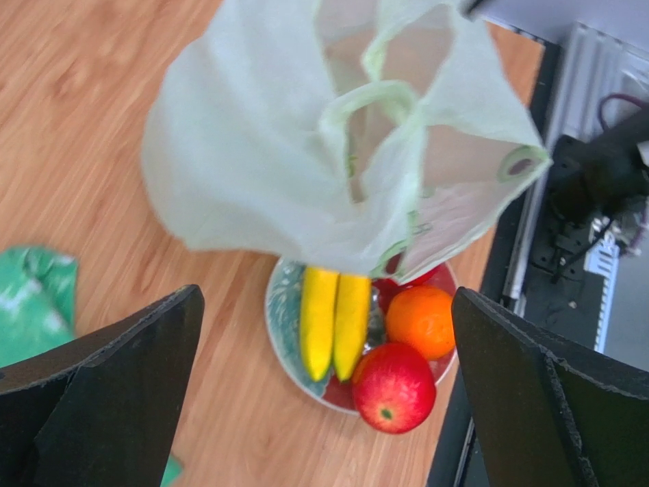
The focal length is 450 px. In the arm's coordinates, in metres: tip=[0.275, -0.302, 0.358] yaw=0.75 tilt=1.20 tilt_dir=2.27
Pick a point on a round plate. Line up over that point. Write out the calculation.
Round plate: pixel (274, 312)
Spot straight below the gripper: (287, 361)
Error right in the image ≈ -0.015 m
Error up in the image ≈ 0.050 m
Image right, in the arm's axes = (cos(yaw), sin(yaw)) = (cos(0.75), sin(0.75)) = (0.732, 0.682)
Image up, in the arm's axes = (-sin(yaw), cos(yaw)) = (-0.682, 0.732)
Move = error right × image right + error up × image up = -0.015 × (0.732, 0.682) + 0.050 × (-0.682, 0.732) = (-0.045, 0.026) m
Target = tip + move = (0.275, -0.302) + (-0.045, 0.026) = (0.230, -0.276) m
Distance to move = √((-0.045)² + 0.026²) = 0.052 m
Already lined up (within 0.02 m)? 0.052 ≥ 0.02, so no
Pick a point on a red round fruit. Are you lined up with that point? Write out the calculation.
Red round fruit: pixel (393, 386)
Spot straight below the gripper: (287, 361)
Error right in the image ≈ 0.091 m
Error up in the image ≈ -0.024 m
Image right, in the arm's axes = (cos(yaw), sin(yaw)) = (cos(0.75), sin(0.75)) = (0.732, 0.682)
Image up, in the arm's axes = (-sin(yaw), cos(yaw)) = (-0.682, 0.732)
Move = error right × image right + error up × image up = 0.091 × (0.732, 0.682) + (-0.024) × (-0.682, 0.732) = (0.083, 0.044) m
Target = tip + move = (0.275, -0.302) + (0.083, 0.044) = (0.358, -0.258) m
Distance to move = √(0.083² + 0.044²) = 0.094 m
Lined up (within 0.02 m)? 0.094 ≥ 0.02, so no
